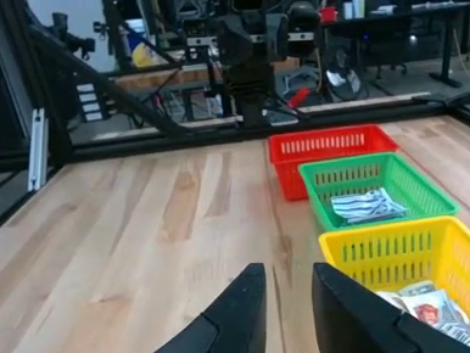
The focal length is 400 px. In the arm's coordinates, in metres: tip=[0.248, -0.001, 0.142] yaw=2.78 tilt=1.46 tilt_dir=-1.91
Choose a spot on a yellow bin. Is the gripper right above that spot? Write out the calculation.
Yellow bin: pixel (403, 253)
Spot straight below the gripper: below the picture
Error right in the picture ≈ 0.088 m
Error up in the picture ≈ 0.189 m
Picture right, in the arm's axes = (cos(yaw), sin(yaw)) = (cos(2.78), sin(2.78)) = (-0.935, 0.354)
Picture up, in the arm's axes = (-sin(yaw), cos(yaw)) = (-0.354, -0.935)
Move = error right × picture right + error up × picture up = 0.088 × (-0.935, 0.354) + 0.189 × (-0.354, -0.935) = (-0.149, -0.146) m
Goal = tip + move = (0.248, -0.001) + (-0.149, -0.146) = (0.099, -0.147) m
Length of the move = √((-0.149)² + (-0.146)²) = 0.209 m
Lined up (within 0.02 m)? 0.209 ≥ 0.02, so no
